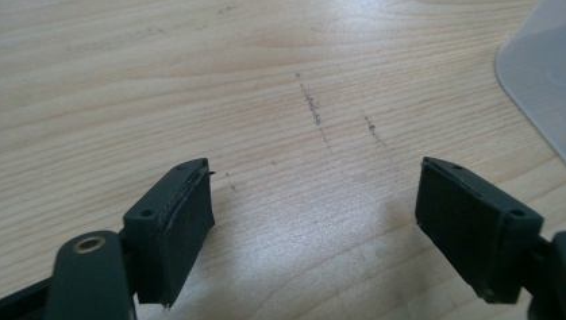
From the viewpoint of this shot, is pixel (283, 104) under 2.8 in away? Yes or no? No
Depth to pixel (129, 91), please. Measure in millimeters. 142 mm
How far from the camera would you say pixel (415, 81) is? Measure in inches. 5.6 in
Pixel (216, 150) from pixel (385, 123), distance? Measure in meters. 0.076 m
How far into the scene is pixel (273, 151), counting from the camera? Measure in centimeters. 12.6 cm
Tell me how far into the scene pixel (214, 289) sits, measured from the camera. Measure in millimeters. 104 mm
